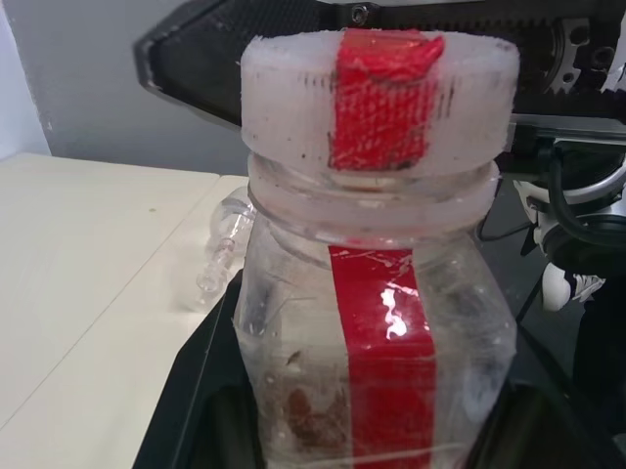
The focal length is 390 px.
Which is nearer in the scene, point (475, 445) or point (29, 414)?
point (475, 445)

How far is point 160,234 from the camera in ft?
1.619

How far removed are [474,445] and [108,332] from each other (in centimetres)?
36.7

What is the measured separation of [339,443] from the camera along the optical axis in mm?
60

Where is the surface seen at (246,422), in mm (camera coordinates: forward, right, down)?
(62, -11, 30)

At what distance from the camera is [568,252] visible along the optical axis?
25.8cm

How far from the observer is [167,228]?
1.666 ft

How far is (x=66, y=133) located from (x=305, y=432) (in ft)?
2.987

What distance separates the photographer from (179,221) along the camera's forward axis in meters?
0.524

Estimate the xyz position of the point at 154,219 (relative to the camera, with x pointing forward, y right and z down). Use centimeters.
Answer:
(52.7, -22.3, -2.3)

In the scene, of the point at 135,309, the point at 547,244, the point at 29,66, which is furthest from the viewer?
the point at 29,66

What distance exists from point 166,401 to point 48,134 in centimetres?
92.2

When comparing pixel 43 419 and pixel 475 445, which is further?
pixel 43 419

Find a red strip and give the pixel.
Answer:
[383,337]

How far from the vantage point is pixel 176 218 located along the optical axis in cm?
52.9

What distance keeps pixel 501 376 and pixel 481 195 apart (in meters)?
0.029

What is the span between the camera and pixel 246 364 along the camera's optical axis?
0.062 metres

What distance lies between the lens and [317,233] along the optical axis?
2.38 inches
